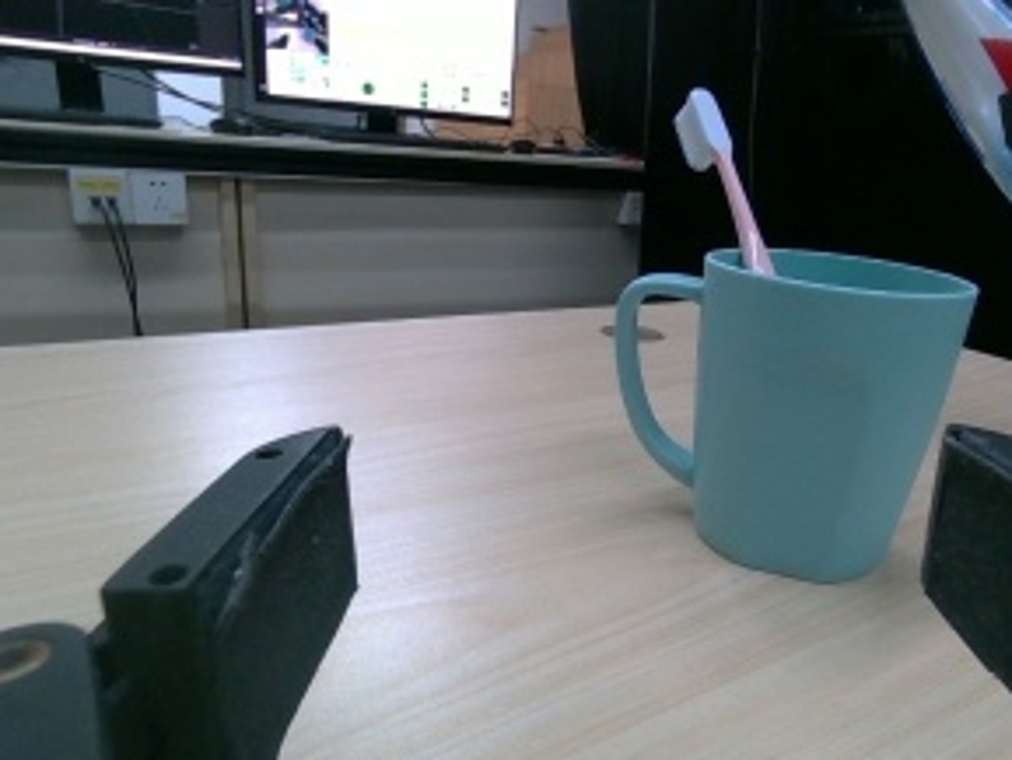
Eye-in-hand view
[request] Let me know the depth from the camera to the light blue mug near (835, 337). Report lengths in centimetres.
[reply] 22.1 cm
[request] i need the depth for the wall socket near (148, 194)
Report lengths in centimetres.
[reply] 123.6 cm
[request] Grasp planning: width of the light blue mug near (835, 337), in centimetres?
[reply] 10.8 cm
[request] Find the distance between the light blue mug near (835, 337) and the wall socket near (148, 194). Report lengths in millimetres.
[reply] 1315 mm
